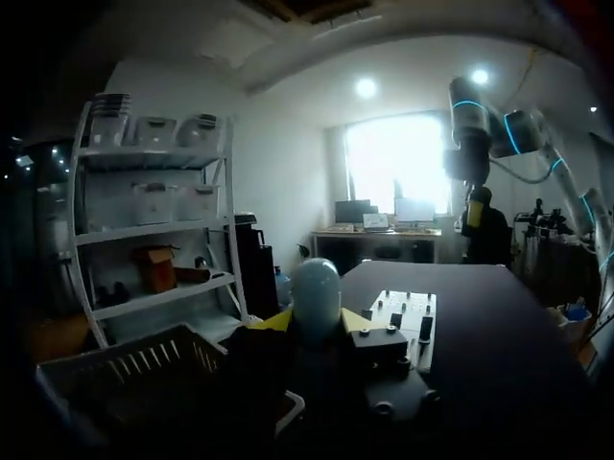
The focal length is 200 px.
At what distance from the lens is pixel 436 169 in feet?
7.926

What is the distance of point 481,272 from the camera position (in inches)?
22.07

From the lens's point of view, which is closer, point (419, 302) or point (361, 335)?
point (361, 335)

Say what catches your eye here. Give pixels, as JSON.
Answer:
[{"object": "bright window", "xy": [397, 158]}]

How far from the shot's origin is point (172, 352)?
0.219 m

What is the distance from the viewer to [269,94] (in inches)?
79.56

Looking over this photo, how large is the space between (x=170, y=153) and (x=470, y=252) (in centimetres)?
238.5

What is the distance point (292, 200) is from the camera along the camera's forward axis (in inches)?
101.66

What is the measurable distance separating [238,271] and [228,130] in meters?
1.043

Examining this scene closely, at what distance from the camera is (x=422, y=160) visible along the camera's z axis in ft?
8.226

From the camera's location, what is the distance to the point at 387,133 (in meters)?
2.735

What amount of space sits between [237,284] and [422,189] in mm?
2648

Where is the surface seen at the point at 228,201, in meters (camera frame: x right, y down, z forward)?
(-0.607, -0.227, 1.302)

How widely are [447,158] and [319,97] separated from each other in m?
2.507

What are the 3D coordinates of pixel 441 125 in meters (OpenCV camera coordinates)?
(1.838, -1.601, 2.213)

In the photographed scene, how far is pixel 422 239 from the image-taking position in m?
2.015

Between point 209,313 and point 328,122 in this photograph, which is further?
point 328,122
